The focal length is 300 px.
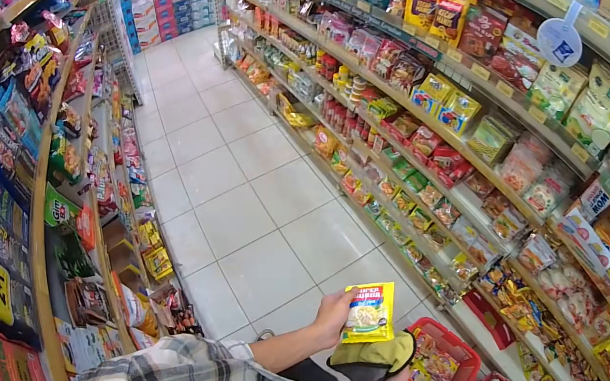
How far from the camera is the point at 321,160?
64.64 inches

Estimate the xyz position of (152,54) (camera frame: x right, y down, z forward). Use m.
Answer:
(-1.489, -1.275, 2.359)

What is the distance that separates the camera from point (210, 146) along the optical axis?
5.907ft

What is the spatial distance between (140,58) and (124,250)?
209.0cm

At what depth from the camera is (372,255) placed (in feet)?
4.811

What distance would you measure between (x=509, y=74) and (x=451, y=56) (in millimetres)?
183

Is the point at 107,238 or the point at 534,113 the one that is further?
the point at 107,238

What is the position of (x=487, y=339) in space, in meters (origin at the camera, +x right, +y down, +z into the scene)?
(0.796, 0.680, 1.026)

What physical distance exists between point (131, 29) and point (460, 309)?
11.119 ft

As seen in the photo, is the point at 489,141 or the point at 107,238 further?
the point at 107,238

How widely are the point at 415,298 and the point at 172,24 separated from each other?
10.374 feet

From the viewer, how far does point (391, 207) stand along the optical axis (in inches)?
50.45

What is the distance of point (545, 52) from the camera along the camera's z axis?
445mm

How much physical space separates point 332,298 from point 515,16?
2.950ft

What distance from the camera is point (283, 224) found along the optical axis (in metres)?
1.542

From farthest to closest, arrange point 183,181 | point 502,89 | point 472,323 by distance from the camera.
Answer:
point 183,181 > point 472,323 > point 502,89

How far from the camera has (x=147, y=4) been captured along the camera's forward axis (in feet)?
7.207

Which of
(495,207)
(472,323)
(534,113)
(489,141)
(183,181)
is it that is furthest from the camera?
(183,181)

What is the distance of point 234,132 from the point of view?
1867 mm

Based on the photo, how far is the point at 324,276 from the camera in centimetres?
139.9

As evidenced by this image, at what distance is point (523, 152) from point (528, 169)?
0.161ft

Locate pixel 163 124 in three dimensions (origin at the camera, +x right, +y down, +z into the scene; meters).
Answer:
(-1.013, -0.457, 1.906)
